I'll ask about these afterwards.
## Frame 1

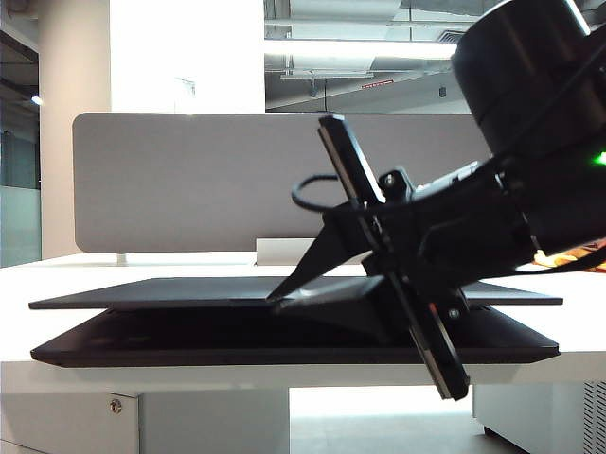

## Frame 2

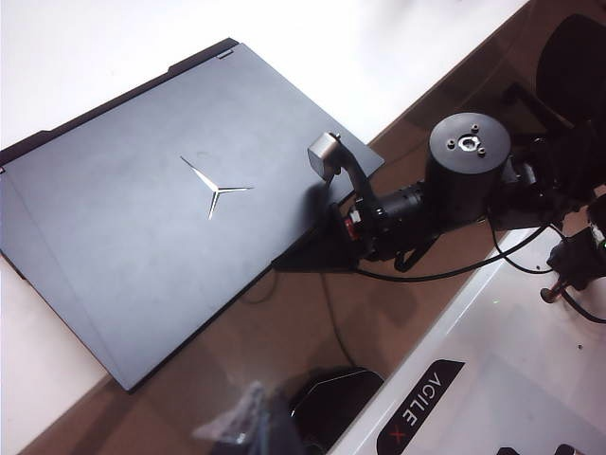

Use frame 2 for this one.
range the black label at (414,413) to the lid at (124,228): 34.1 centimetres
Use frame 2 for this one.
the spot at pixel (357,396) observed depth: 106.1 centimetres
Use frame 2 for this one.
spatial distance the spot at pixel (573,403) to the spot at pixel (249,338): 82.4 centimetres
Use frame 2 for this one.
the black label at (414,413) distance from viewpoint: 43.6 centimetres
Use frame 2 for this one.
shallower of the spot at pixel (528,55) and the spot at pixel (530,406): the spot at pixel (530,406)
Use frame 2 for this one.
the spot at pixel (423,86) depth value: 65.1 centimetres
